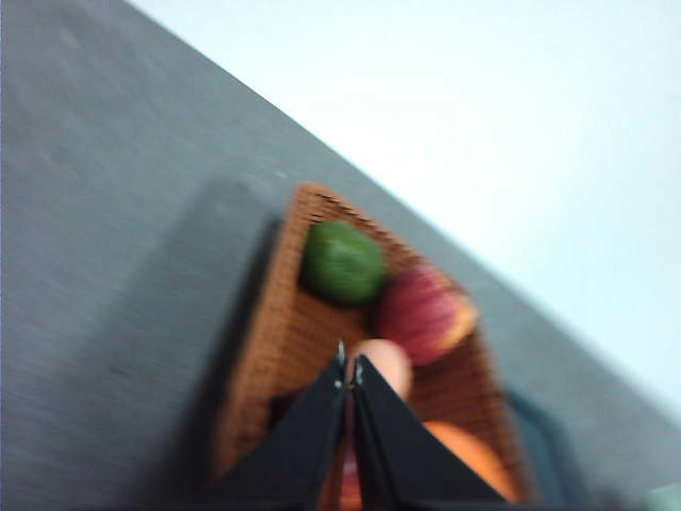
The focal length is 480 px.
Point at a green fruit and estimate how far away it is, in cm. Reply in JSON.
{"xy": [344, 265], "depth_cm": 35.5}
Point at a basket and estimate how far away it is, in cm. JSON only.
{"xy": [296, 329], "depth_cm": 32.7}
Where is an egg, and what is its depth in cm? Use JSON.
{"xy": [388, 357], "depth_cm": 30.1}
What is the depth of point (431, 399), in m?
0.368
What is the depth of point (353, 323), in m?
0.376
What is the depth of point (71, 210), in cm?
29.5
